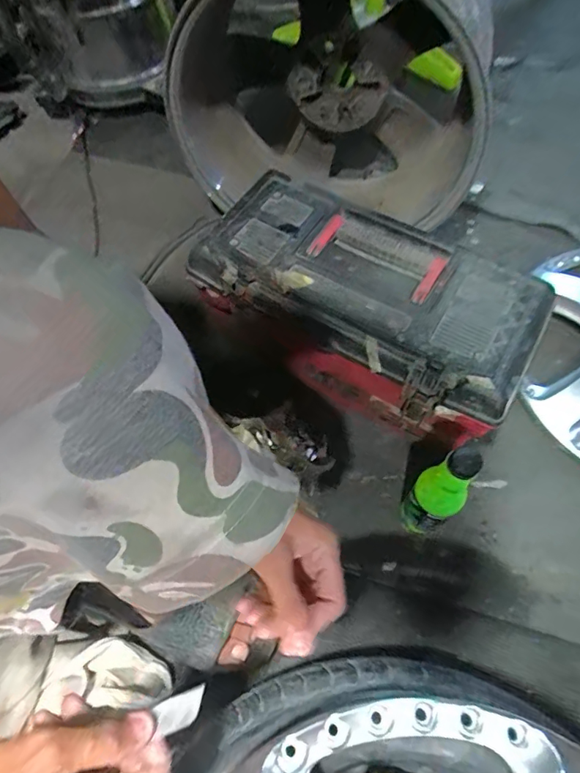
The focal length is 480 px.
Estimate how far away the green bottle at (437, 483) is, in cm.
54.8
